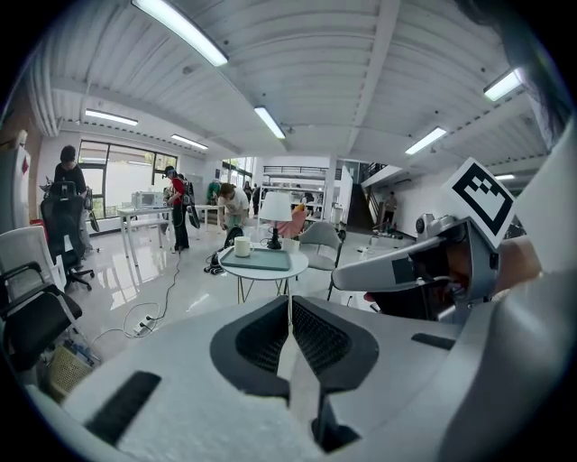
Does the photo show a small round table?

yes

